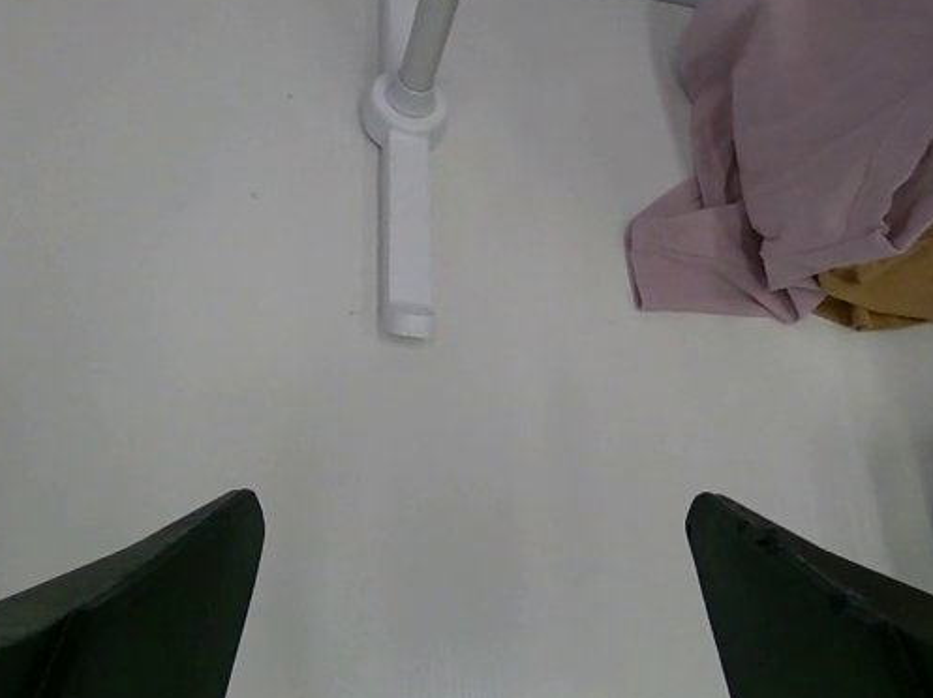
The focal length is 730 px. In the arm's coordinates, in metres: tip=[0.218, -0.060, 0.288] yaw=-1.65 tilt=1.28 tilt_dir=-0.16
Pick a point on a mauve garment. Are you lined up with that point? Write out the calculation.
Mauve garment: at (856, 87)
Where the gripper would land, going straight down: (350, 645)
Offset right in the picture ~ 0.267 m
Offset up in the picture ~ 0.321 m
Picture right, in the arm's axes = (cos(yaw), sin(yaw)) = (cos(-1.65), sin(-1.65)) = (-0.079, -0.997)
Picture up, in the arm's axes = (-sin(yaw), cos(yaw)) = (0.997, -0.079)
Move = offset right * picture right + offset up * picture up = 0.267 * (-0.079, -0.997) + 0.321 * (0.997, -0.079) = (0.299, -0.292) m
Target = tip + move = (0.218, -0.060) + (0.299, -0.292) = (0.517, -0.352) m
Length of the move = sqrt(0.299**2 + (-0.292)**2) = 0.418 m
Lined up (within 0.02 m)? 0.418 >= 0.02, so no
